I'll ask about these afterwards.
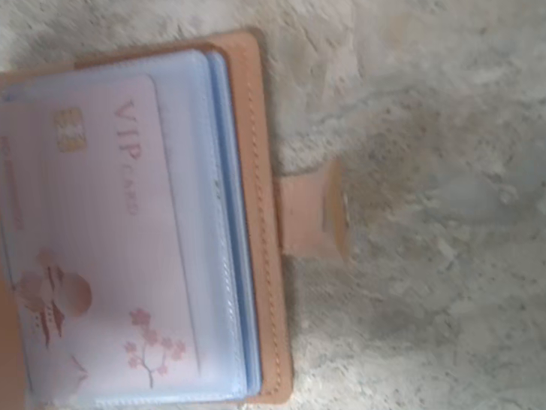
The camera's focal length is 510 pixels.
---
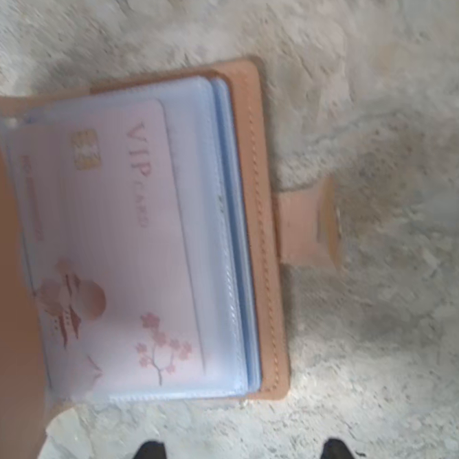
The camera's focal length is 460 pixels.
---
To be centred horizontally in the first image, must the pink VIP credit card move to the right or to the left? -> right
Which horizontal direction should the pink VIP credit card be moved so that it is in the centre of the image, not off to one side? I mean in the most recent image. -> right
